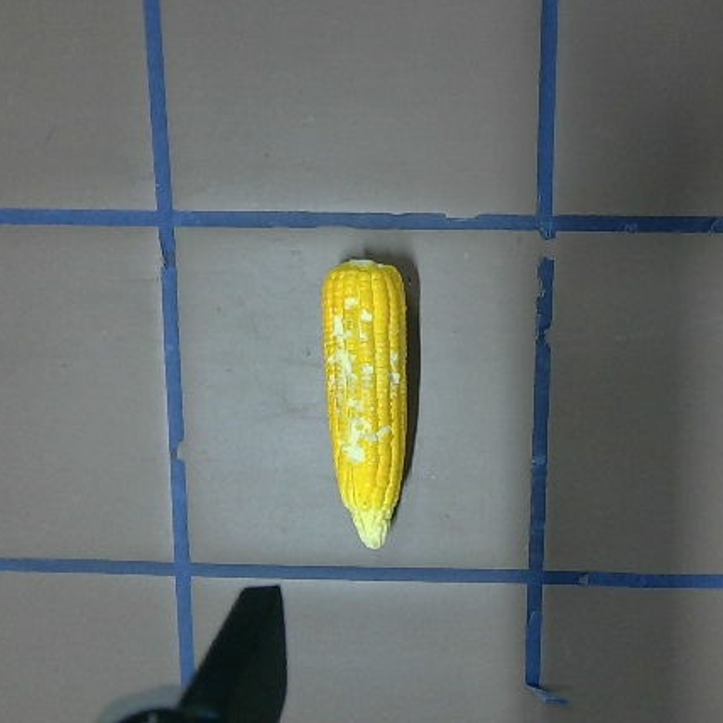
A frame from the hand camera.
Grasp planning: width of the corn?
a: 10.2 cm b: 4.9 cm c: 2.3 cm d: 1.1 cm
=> b
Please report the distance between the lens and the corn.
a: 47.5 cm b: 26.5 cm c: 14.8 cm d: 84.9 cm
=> a
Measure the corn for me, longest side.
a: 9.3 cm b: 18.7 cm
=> b
